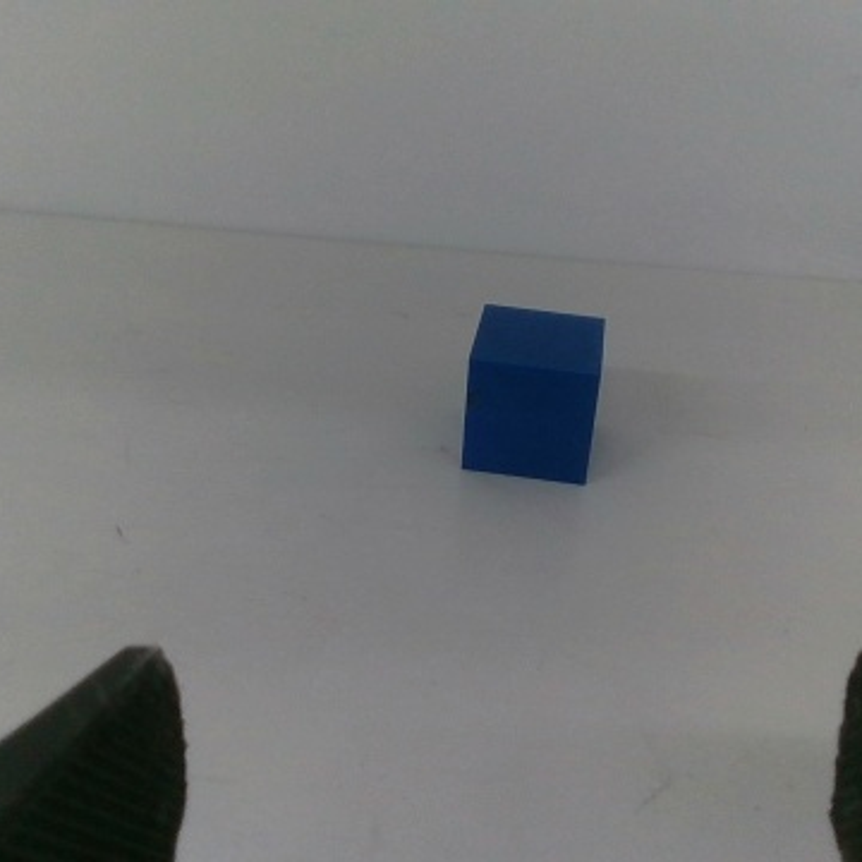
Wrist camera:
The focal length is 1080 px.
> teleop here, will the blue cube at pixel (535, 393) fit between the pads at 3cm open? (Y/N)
N.
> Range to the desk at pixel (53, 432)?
Roughly 44.3cm from the viewpoint.
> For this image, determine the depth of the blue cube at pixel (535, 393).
Roughly 42.1cm.
